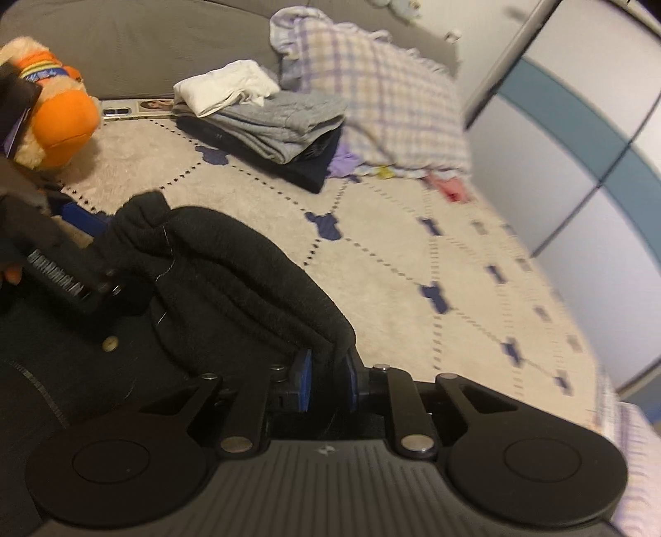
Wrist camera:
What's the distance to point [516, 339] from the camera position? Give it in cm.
approx. 52.2 cm

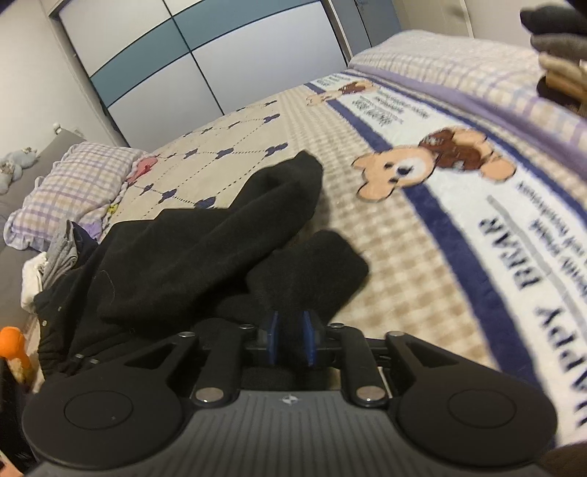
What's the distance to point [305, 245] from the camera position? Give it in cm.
approx. 24.0 cm

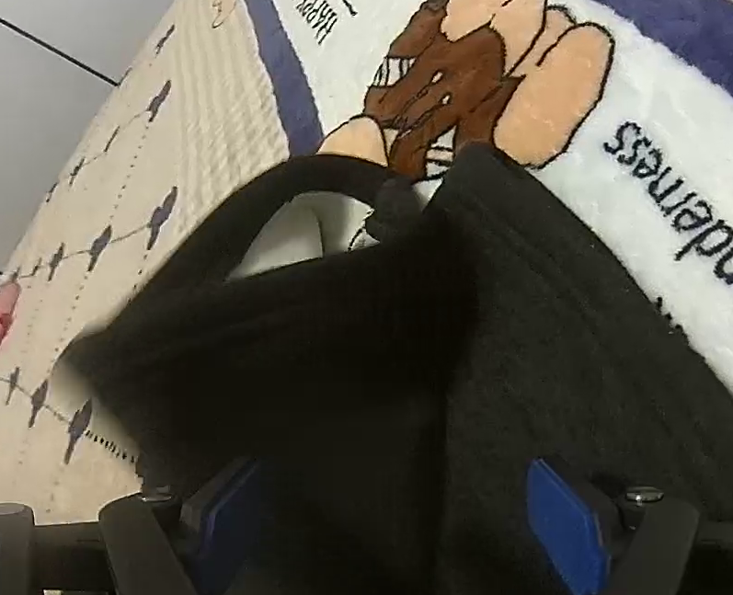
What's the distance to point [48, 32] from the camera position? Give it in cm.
approx. 156.2 cm

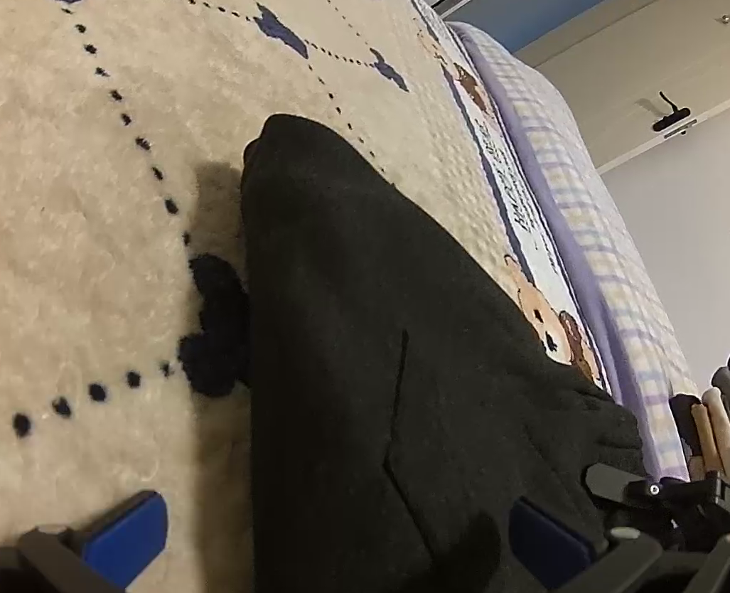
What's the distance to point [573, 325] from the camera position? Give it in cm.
approx. 61.2 cm

